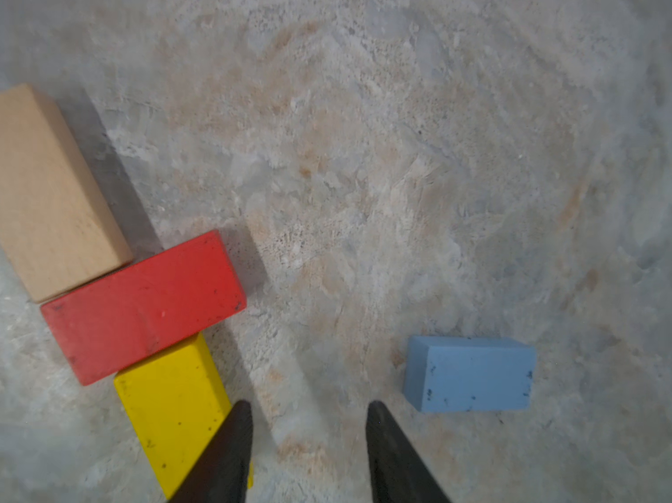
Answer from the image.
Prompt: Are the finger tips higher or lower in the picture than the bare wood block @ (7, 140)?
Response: Lower

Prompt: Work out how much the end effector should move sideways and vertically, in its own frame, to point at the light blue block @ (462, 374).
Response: Right: 7cm, down: 2cm

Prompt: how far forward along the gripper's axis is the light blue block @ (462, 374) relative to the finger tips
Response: 4cm

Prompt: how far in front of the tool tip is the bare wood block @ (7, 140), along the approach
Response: 3cm

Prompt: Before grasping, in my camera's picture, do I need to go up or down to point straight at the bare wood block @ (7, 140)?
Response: Up

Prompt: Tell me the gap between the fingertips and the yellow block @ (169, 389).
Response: 5cm

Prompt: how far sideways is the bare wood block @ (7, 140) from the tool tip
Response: Left: 10cm

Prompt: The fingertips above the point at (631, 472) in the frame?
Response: Yes

